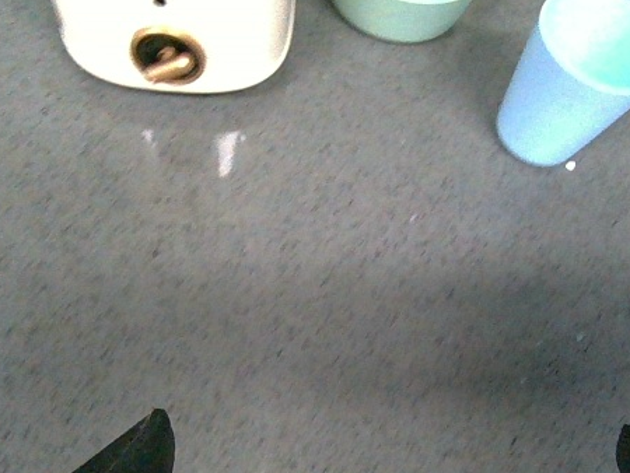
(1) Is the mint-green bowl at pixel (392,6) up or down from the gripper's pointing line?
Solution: Shift up.
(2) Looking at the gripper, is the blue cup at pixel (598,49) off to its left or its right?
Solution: Right!
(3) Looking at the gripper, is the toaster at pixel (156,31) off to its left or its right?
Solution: Left!
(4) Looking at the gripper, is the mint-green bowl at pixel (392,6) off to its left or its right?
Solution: Right!
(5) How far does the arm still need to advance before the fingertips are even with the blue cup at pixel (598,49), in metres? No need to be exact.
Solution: Still 0.29 metres.
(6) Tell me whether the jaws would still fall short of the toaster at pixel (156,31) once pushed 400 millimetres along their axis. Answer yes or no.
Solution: No
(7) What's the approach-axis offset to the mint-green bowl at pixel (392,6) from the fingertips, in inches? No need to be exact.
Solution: About 12 inches, forward only.
